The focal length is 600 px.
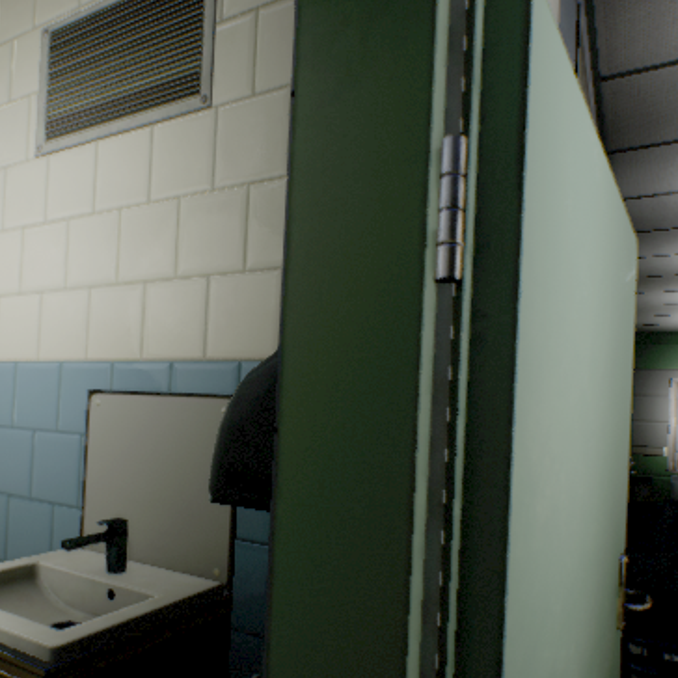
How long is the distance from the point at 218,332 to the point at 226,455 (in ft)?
2.39

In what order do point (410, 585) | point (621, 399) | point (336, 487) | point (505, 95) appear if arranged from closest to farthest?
point (410, 585) → point (336, 487) → point (505, 95) → point (621, 399)

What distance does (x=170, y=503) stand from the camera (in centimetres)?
168

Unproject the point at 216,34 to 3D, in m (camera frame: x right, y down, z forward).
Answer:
(-0.38, -0.89, 1.84)

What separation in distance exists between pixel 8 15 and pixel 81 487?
186cm

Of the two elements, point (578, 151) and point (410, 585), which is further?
point (578, 151)

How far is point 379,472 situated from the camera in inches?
30.5

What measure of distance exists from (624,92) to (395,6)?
10.9 ft

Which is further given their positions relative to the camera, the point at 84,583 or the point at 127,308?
the point at 127,308

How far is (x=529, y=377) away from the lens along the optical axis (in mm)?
877

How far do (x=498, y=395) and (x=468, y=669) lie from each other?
14.2 inches

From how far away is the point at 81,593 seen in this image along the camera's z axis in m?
1.49

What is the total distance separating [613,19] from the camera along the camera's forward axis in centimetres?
309

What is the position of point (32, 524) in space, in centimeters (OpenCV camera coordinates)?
(-109, 66, 193)

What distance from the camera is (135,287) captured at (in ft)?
6.09

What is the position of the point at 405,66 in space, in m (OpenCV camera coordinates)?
(0.08, -0.35, 0.84)

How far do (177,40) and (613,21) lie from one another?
214cm

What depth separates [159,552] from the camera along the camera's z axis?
5.48 feet

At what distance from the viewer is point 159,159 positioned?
6.16ft

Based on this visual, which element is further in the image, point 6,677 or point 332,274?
point 6,677

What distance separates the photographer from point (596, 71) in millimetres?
3527

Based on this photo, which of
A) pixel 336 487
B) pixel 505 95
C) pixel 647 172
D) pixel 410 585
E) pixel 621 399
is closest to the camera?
pixel 410 585

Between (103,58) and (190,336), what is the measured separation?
1.04m
